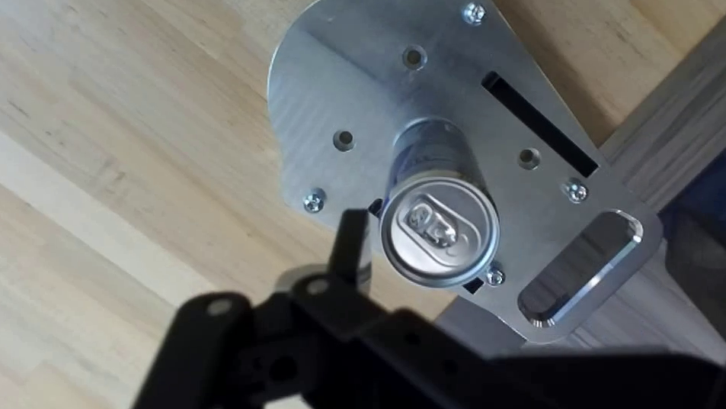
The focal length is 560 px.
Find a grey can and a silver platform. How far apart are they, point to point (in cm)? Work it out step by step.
Grey can: pixel (442, 232), depth ≈ 24.1 cm
Silver platform: pixel (333, 75), depth ≈ 34.8 cm
Offset across the image ≈ 10.7 cm
Depth offset = 34.8 − 24.1 = 10.7 cm
Distance = √(offset across the image² + depth offset²) = √(10.7² + 10.7²) = 15.1 cm
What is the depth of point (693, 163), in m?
1.085
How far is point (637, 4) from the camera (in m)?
0.349
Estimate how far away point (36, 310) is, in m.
0.410
